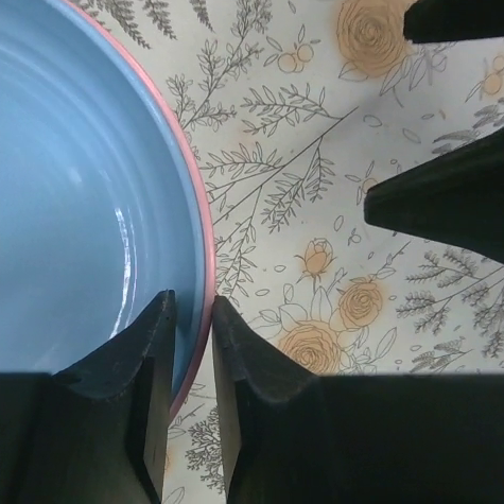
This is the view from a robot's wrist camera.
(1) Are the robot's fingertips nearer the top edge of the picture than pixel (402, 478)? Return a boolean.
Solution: true
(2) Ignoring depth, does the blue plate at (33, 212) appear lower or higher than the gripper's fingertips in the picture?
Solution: higher
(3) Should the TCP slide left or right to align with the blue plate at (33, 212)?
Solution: left
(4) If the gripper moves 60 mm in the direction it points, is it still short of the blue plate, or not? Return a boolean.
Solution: false
